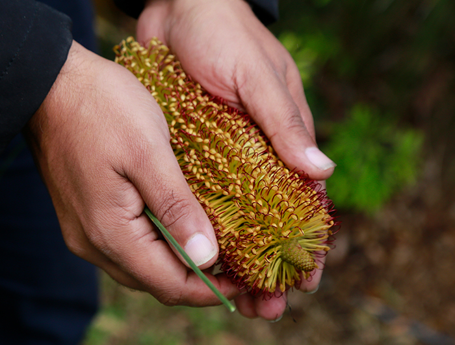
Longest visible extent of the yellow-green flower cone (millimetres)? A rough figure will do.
162
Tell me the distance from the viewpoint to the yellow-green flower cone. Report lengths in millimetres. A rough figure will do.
254
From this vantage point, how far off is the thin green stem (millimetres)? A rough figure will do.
223
